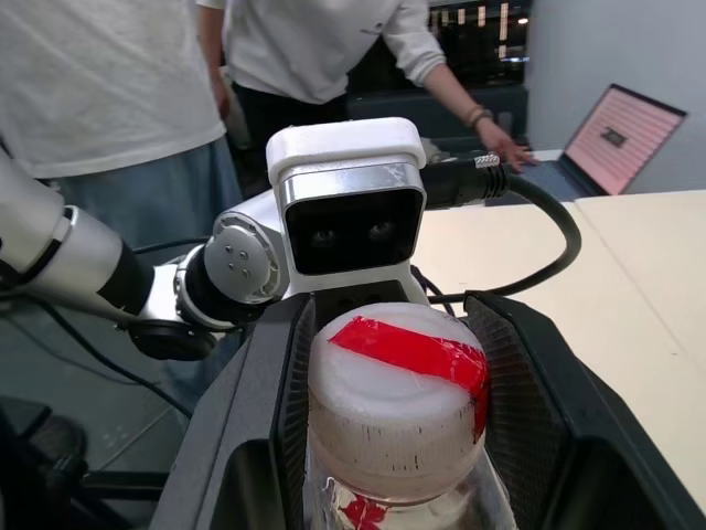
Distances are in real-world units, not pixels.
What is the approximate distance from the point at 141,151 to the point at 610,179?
1000 millimetres

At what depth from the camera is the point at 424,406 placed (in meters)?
0.079

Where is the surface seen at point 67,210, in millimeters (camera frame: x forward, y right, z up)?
(284, -181, 36)

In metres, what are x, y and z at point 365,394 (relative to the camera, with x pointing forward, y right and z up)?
(0.080, 0.004, -0.024)

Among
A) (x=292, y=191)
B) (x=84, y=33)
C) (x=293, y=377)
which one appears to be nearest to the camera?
(x=293, y=377)

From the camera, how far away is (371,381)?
0.080m

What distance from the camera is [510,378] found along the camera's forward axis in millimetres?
73

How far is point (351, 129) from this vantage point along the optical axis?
12.6 centimetres

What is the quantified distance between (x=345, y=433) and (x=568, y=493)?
3.7 centimetres

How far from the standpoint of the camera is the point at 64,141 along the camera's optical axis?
0.675 m

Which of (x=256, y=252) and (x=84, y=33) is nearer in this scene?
(x=256, y=252)

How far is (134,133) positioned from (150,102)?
60 millimetres

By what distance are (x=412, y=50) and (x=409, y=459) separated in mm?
1131

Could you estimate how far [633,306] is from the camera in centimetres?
43.6

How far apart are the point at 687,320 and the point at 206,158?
0.777 meters

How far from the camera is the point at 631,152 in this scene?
3.221 ft

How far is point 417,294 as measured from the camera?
0.513 feet

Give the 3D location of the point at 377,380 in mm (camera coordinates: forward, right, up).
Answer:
(79, 6, -21)

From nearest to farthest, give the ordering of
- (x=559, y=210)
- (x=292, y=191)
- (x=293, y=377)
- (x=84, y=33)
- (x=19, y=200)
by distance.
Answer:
(x=293, y=377)
(x=292, y=191)
(x=559, y=210)
(x=19, y=200)
(x=84, y=33)

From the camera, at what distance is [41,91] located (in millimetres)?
640

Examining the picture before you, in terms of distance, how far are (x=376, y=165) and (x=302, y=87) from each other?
1.031 meters

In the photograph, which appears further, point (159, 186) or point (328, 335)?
point (159, 186)

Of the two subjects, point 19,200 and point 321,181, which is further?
point 19,200
